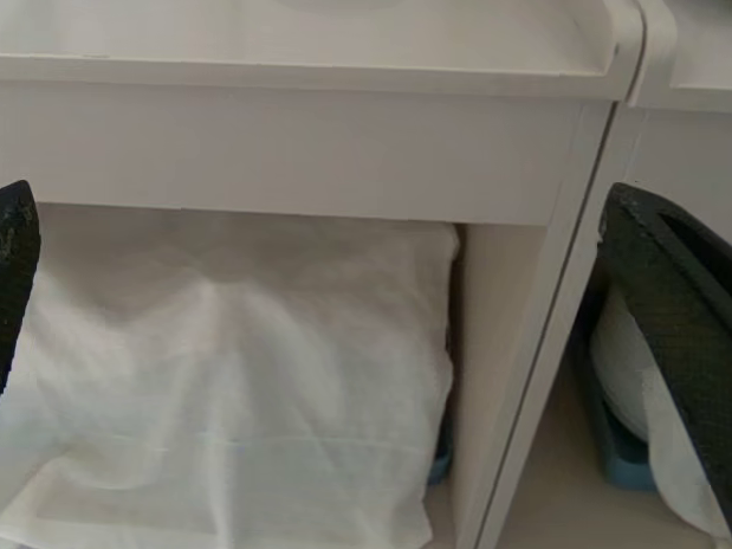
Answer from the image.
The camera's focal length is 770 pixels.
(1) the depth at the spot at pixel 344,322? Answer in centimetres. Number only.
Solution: 70.6
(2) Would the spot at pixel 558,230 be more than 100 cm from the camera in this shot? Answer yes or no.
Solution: No.
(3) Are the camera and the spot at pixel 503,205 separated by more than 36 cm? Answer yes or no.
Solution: Yes.
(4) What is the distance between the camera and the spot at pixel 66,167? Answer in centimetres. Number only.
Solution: 44.4
